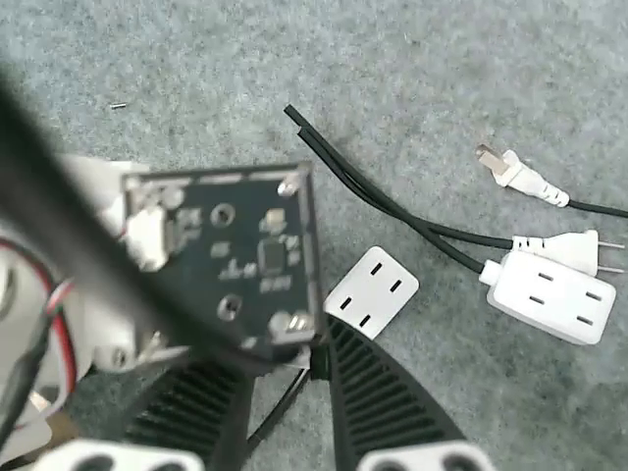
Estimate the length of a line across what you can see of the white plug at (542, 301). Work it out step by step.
Physical size ≈ 3.1 cm
Opposite edges: (533, 325), (558, 263)
Apparent size = sqrt((558 - 533)^2 + (325 - 263)^2) = 67 px
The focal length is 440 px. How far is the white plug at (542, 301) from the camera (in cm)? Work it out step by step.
Depth = focal length * physical size / apparent size = 440 * 3.1 / 67 = 20.4 cm
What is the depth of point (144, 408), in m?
0.085
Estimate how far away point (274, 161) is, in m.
0.246
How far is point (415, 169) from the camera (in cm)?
24.0
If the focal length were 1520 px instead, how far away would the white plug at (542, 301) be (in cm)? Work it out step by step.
Depth = focal length * physical size / apparent size = 1520 * 3.1 / 67 = 70.3 cm
